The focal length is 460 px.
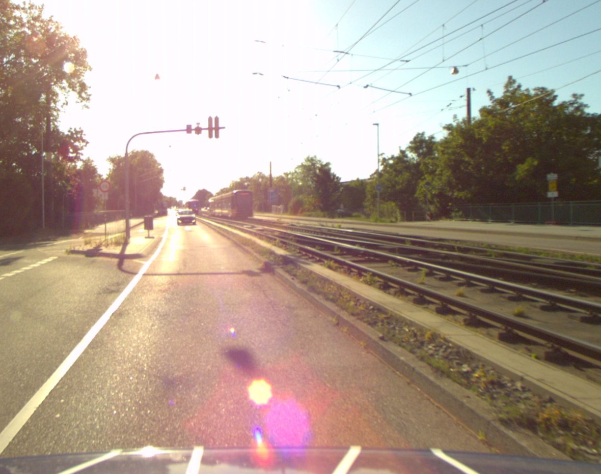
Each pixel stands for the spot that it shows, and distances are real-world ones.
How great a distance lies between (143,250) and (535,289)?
12.0m

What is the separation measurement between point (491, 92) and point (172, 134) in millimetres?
27683

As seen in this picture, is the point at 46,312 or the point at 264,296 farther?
the point at 264,296

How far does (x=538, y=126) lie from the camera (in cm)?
3523

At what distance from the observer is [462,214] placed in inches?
1610

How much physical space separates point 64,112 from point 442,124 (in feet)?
110

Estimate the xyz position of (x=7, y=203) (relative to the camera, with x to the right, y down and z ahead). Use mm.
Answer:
(-19238, -2163, 26940)

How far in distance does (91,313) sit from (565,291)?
309 inches

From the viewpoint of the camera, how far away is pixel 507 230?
27.4 m

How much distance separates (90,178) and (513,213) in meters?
35.1

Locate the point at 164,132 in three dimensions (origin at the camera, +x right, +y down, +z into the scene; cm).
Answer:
(-691, -519, 2192)

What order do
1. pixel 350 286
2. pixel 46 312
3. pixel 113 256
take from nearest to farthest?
pixel 46 312, pixel 350 286, pixel 113 256

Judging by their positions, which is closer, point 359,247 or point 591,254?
point 591,254

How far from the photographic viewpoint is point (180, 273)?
11664 mm

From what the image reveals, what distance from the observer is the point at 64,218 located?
106ft

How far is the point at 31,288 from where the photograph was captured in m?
9.17

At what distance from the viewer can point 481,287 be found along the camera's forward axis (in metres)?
9.01

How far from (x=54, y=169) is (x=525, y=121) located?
35024mm

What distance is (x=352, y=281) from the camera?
33.1ft

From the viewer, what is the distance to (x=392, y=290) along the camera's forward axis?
8.58 m

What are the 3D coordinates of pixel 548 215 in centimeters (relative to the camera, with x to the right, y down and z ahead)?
(1518, -149, 3421)

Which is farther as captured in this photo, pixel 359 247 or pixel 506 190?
pixel 506 190

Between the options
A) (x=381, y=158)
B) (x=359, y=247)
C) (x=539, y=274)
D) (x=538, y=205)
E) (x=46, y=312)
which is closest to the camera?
(x=46, y=312)
